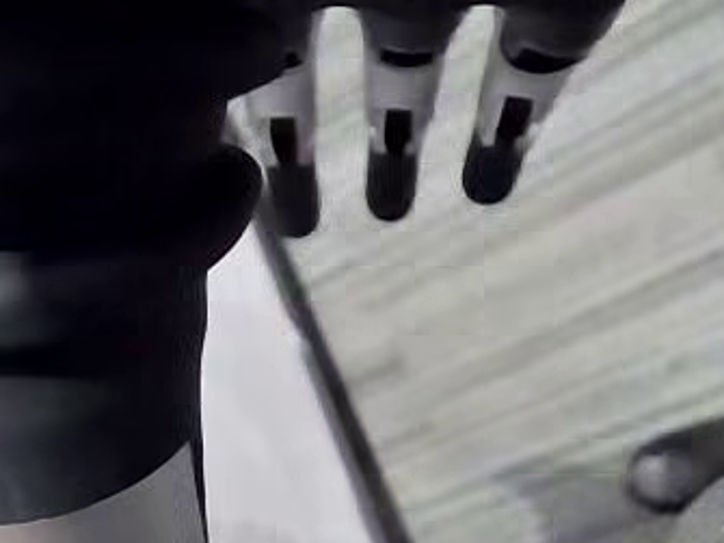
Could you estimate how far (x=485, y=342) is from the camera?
22.44 inches

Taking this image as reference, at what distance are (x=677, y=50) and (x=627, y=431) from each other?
31.6cm

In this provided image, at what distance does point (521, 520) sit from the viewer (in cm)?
52.9

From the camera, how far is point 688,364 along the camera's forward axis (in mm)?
493

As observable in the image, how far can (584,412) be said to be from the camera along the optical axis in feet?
1.712

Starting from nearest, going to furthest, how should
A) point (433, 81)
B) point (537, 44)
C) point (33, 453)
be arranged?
point (33, 453) < point (537, 44) < point (433, 81)

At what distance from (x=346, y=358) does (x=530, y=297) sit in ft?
0.611

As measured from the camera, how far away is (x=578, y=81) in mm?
574

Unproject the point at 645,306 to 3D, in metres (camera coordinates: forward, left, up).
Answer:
(0.515, -0.230, -0.027)

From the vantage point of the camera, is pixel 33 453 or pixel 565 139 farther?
pixel 565 139

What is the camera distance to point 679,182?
20.49 inches

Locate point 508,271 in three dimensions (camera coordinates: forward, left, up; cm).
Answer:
(57.2, -13.1, 0.1)

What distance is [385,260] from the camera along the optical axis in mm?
629

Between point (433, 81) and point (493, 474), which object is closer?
point (433, 81)

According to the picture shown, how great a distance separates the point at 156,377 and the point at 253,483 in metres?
0.412

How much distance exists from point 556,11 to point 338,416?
0.537m

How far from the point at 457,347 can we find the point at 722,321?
0.216 m

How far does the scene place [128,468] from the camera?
71 mm

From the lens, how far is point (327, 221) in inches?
26.29

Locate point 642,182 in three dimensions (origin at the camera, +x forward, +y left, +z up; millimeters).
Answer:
(533, -233, 74)

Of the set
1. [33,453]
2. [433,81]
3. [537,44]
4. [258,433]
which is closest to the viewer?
[33,453]

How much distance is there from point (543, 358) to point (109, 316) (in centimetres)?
52.0

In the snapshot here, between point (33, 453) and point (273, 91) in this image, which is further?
point (273, 91)
